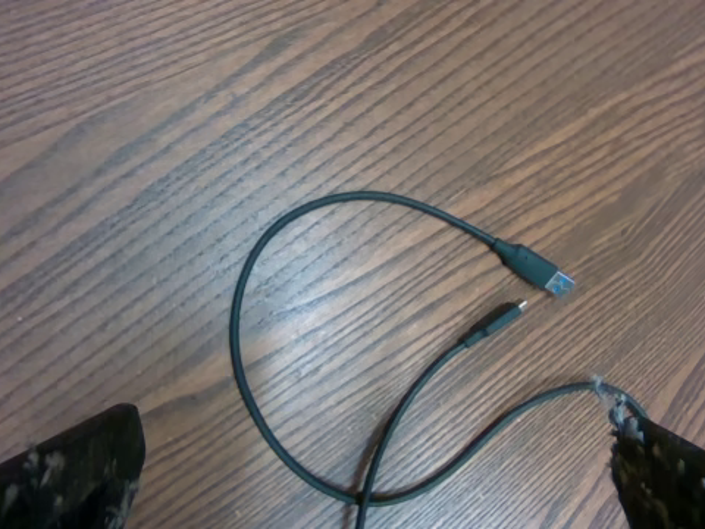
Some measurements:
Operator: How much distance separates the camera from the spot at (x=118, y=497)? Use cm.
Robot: Around 9.0 centimeters.
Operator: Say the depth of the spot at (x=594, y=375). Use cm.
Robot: I'd estimate 26.1 centimeters.
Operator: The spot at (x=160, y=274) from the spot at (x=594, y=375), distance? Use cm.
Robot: 23.4 centimeters
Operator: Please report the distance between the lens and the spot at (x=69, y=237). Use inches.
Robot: Estimated at 8.4 inches.
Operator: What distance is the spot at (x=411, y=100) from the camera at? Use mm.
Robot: I'd say 262 millimeters.
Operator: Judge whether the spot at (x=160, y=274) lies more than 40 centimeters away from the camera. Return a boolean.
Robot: False
